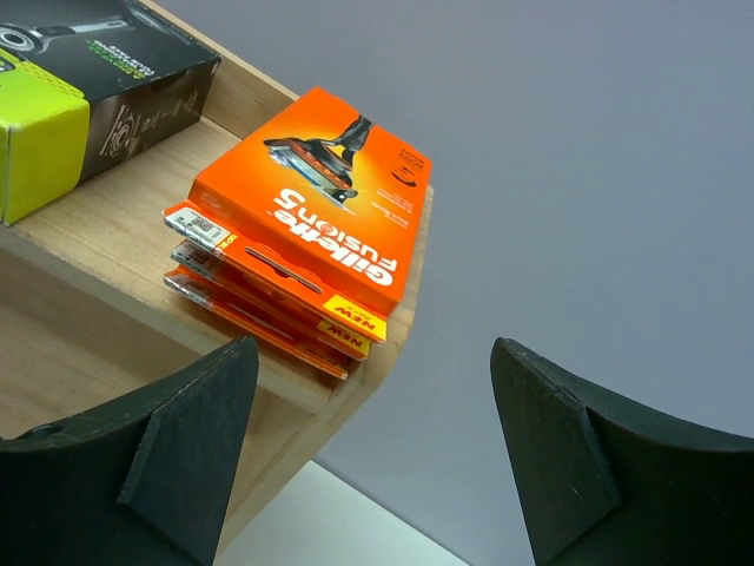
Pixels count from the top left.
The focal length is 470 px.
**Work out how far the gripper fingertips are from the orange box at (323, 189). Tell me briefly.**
Approximately 11 cm.

